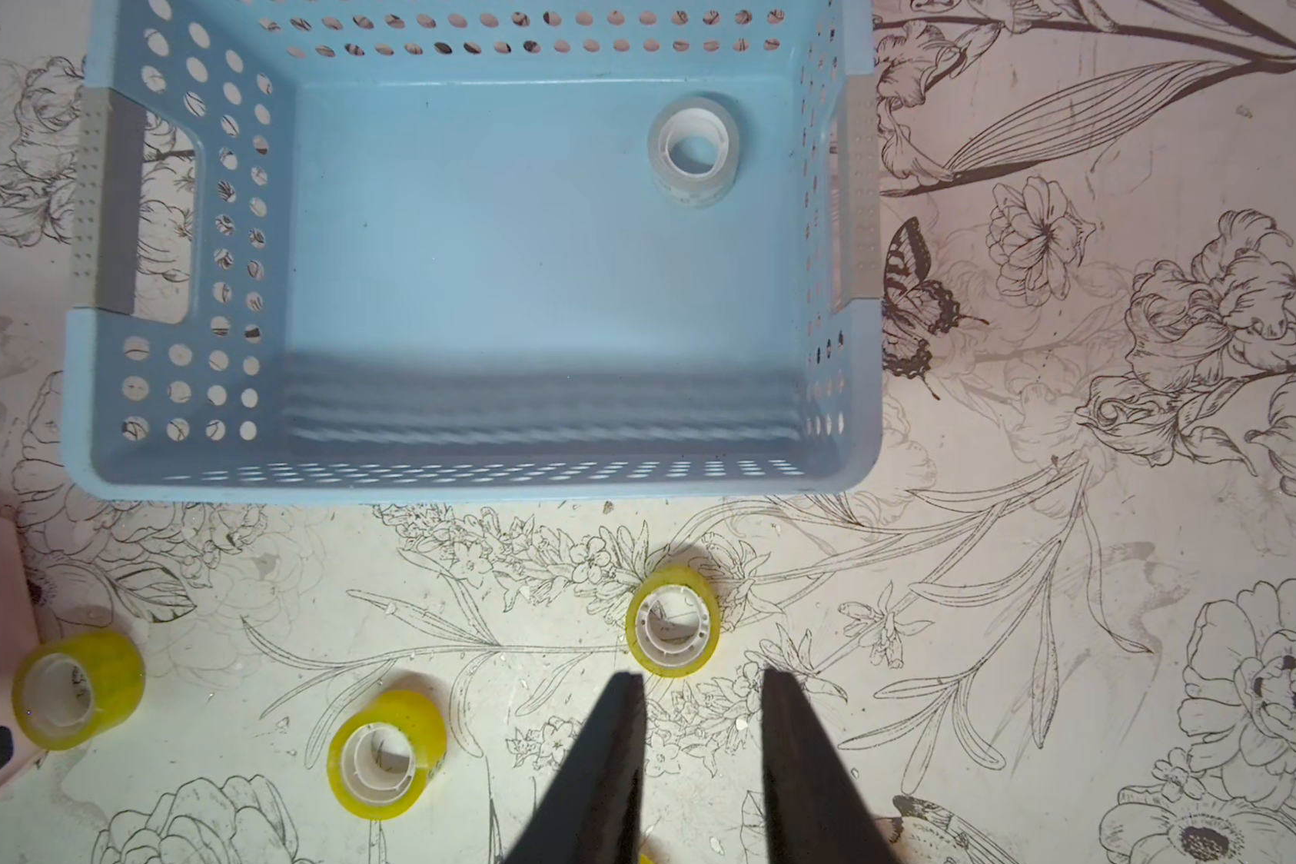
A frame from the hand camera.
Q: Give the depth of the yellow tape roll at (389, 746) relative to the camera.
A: Depth: 26 centimeters.
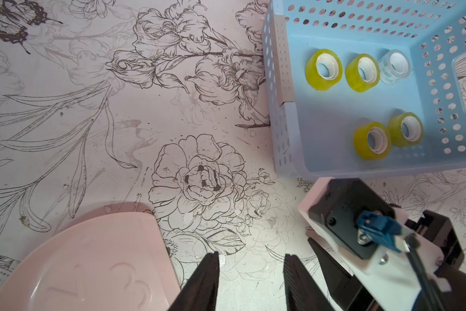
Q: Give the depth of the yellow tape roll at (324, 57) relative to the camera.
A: Depth: 25 centimeters.
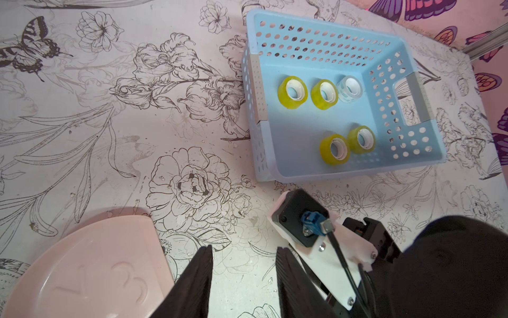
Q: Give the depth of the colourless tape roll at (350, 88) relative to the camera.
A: Depth: 36 centimeters.
